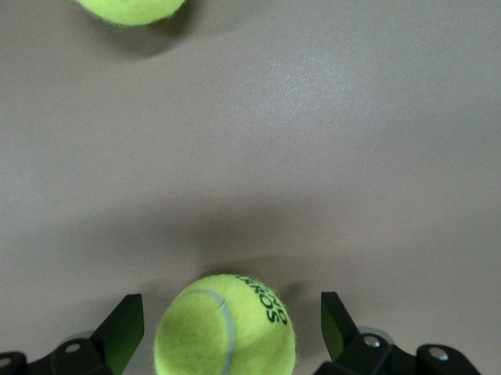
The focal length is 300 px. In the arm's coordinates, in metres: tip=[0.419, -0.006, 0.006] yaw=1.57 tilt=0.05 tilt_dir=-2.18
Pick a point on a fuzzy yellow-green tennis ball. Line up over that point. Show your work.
Fuzzy yellow-green tennis ball: at (225, 326)
Going straight down, the gripper lands at: (232, 298)
Gap right in the image ≈ 0.000 m
Gap up in the image ≈ 0.002 m
Image right, in the arm's axes = (cos(yaw), sin(yaw)) = (cos(1.57), sin(1.57)) = (0.001, 1.000)
Image up, in the arm's axes = (-sin(yaw), cos(yaw)) = (-1.000, 0.001)
Move = gap right × image right + gap up × image up = 0.000 × (0.001, 1.000) + 0.002 × (-1.000, 0.001) = (-0.002, 0.000) m
New position = tip + move = (0.419, -0.006) + (-0.002, 0.000) = (0.417, -0.006) m
Length of the move = √((-0.002)² + 0.000²) = 0.002 m
Already lined up (within 0.02 m)? 0.002 < 0.02, so yes
